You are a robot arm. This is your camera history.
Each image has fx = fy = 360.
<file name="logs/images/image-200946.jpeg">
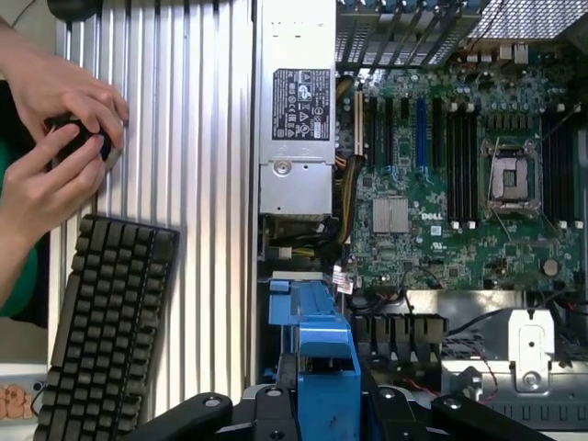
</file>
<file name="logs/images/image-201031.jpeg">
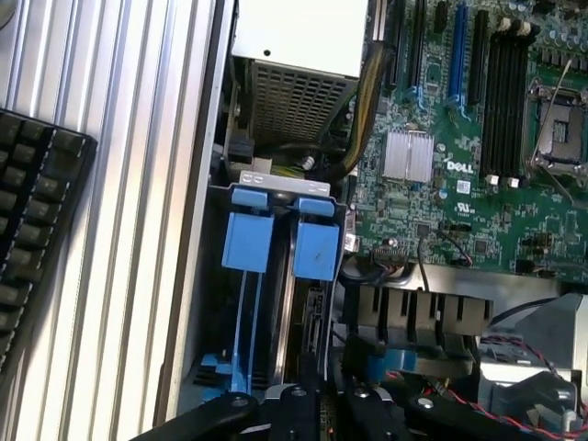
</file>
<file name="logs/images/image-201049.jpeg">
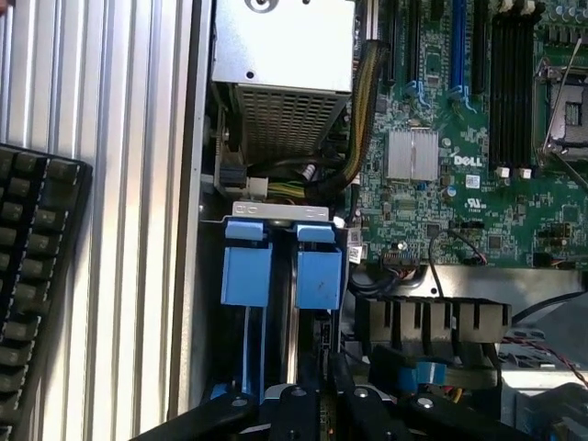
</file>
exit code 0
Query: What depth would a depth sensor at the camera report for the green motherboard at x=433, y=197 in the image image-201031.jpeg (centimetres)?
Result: about 32.6 cm
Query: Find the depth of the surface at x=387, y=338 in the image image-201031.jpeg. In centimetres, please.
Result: about 23.9 cm
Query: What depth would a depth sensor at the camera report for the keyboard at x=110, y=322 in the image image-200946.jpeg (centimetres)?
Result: about 44.0 cm
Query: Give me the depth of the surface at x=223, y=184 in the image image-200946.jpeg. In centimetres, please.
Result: about 48.3 cm
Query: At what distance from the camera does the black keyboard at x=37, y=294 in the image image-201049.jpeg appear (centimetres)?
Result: about 27.4 cm
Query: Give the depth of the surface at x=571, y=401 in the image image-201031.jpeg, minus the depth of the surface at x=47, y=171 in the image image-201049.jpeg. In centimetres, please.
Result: -9.1 cm
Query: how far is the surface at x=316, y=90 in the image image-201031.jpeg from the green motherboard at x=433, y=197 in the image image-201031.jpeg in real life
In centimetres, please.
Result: about 18.4 cm
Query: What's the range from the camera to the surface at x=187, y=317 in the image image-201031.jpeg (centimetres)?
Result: about 15.2 cm
